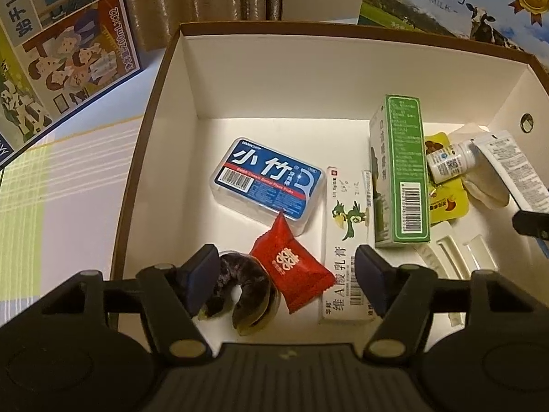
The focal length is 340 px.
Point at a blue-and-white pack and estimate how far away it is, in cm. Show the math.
Pixel: (256, 180)
Endpoints: (218, 163), (313, 205)
Apparent span = √((313 − 218)² + (205 − 163)²) = 104 px
Physical span ≈ 8.4 cm
Distance = focal length × physical span ÷ apparent span = 340 × 8.4 ÷ 104 = 27.5 cm
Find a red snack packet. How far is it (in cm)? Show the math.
Pixel: (295, 271)
Endpoints: (267, 231), (314, 297)
Apparent span = √((314 − 267)² + (297 − 231)²) = 81 px
Physical span ≈ 5.9 cm
Distance = focal length × physical span ÷ apparent span = 340 × 5.9 ÷ 81 = 24.8 cm
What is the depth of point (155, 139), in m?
0.20
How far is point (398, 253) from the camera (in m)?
0.27
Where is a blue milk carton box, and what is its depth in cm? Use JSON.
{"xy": [31, 34], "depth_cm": 23.0}
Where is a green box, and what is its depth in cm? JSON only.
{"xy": [396, 126], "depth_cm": 24.7}
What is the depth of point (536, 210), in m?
0.20
